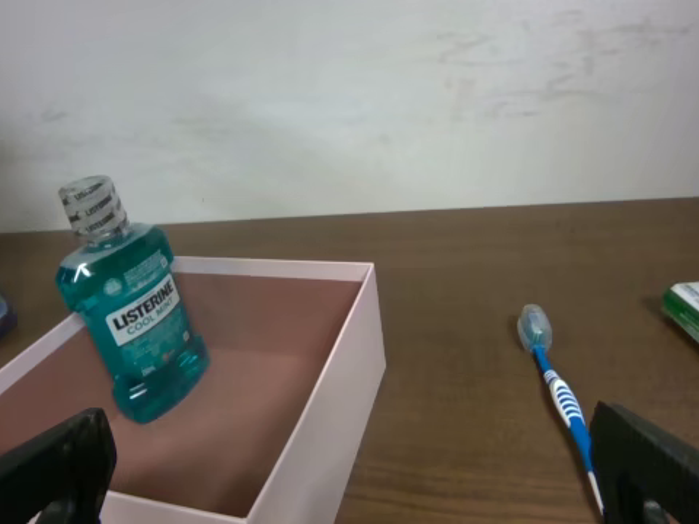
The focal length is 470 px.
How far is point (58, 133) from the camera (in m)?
0.670
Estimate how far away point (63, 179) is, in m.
0.709
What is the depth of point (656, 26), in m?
0.475
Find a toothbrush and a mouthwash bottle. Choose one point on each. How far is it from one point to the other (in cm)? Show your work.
Toothbrush: at (533, 320), depth ~ 35.8 cm
Mouthwash bottle: at (115, 281), depth ~ 29.8 cm
Gap across the image ~ 29.1 cm
Depth gap = 35.8 - 29.8 = 6.0 cm
Total distance = sqrt(gap across the image**2 + depth gap**2) = sqrt(29.1**2 + 6.0**2) = 29.7 cm
